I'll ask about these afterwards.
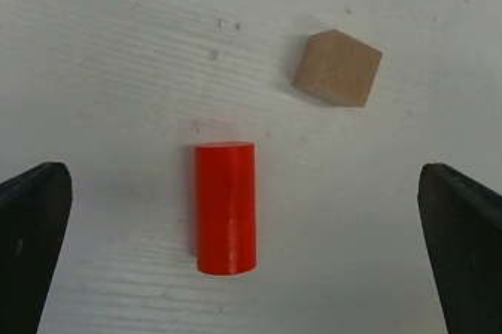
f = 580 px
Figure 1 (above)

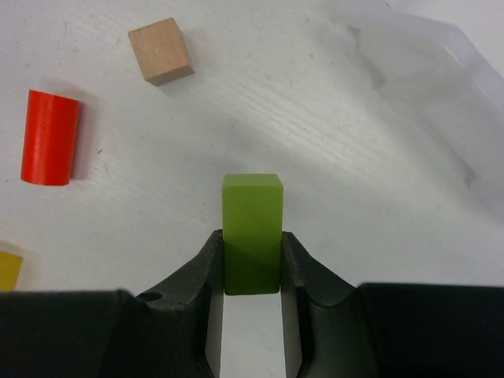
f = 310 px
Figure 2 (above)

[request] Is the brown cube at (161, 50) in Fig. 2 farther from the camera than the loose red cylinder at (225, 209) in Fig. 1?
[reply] no
